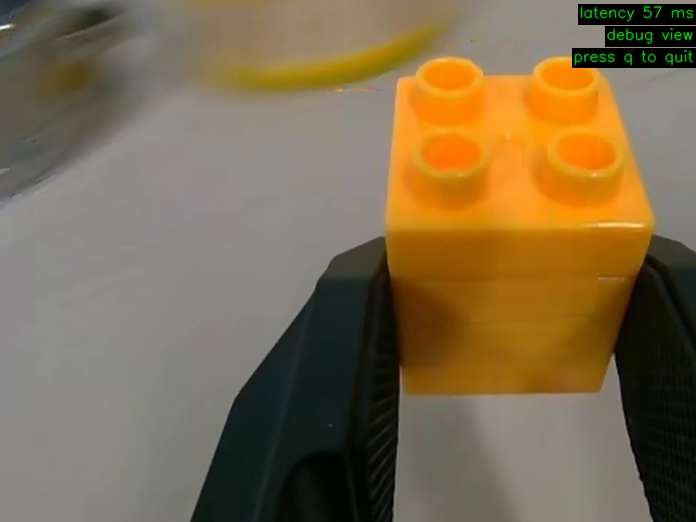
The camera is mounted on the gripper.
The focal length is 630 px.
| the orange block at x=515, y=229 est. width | 0.03 m |
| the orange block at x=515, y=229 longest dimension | 0.05 m |
